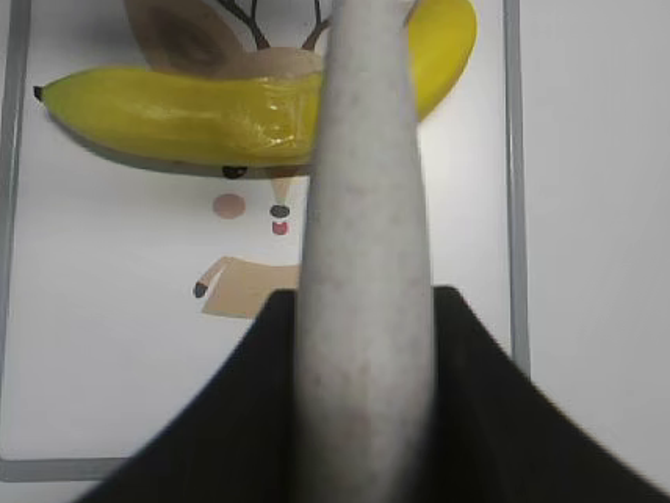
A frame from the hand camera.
Looking at this photo, what's the depth of the spot at (443, 348)? Use cm. Roughly is fine. Don't use digits.
Answer:
ten centimetres
Looking at this photo, what's the depth of the spot at (363, 442)? Use cm. Roughly is fine. Don't use digits.
Answer:
nine centimetres
Looking at this photo, what's the depth of the spot at (423, 392)? Use cm. Roughly is fine. Don't use digits.
Answer:
nine centimetres
Looking at this photo, what's the depth of the spot at (315, 86)? Use cm. Roughly is fine. Don't use digits.
Answer:
thirty-one centimetres
Looking at this photo, what's the depth of the spot at (435, 480)? Use cm. Roughly is fine. Don't use digits.
Answer:
nine centimetres
Looking at this photo, what's the depth of the spot at (115, 486)? Use cm. Roughly is fine. Don't use digits.
Answer:
seven centimetres
